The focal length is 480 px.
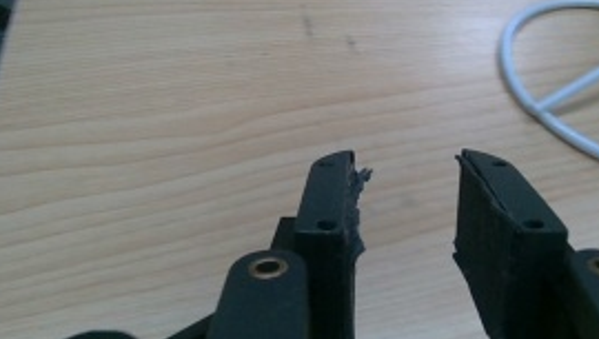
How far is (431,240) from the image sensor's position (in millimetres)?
177

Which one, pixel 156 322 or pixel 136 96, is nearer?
pixel 156 322

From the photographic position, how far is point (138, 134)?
212 millimetres

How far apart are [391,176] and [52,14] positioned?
7.75 inches

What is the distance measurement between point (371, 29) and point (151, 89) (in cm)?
11.6

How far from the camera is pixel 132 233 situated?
0.597ft

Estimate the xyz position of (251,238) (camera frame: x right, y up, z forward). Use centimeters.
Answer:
(-1.7, -2.5, 18.0)

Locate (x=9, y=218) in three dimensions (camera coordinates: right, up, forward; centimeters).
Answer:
(-10.4, -1.8, 18.8)

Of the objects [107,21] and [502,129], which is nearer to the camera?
[502,129]

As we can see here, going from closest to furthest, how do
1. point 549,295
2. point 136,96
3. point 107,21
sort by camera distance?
point 549,295 → point 136,96 → point 107,21

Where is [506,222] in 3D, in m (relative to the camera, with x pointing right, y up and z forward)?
(0.033, -0.009, 0.074)

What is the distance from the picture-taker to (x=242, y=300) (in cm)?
6.5

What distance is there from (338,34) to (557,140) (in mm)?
122

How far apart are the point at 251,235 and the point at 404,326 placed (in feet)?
0.208

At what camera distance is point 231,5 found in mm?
268

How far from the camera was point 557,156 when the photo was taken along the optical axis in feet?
0.657

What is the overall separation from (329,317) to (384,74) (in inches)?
6.87

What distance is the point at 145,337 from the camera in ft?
0.521

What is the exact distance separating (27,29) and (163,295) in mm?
169

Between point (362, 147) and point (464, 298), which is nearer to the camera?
point (464, 298)

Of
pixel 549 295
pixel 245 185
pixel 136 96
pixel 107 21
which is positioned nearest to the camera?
pixel 549 295

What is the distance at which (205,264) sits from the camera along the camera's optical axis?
0.570 feet

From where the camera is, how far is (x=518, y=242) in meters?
0.071
